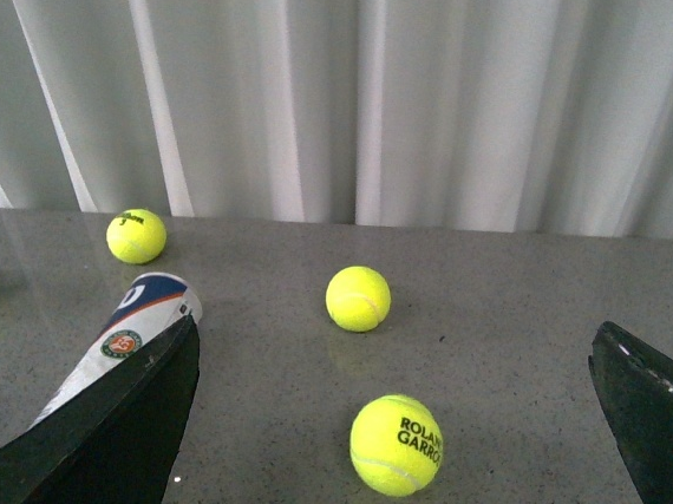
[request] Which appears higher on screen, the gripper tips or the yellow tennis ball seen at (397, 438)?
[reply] the gripper tips
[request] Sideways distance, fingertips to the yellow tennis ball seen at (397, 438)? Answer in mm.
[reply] 25 mm right
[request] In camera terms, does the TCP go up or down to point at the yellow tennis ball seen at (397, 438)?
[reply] down
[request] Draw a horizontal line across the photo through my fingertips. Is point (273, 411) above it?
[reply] no
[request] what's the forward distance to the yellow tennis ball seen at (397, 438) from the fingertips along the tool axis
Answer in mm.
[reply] 129 mm
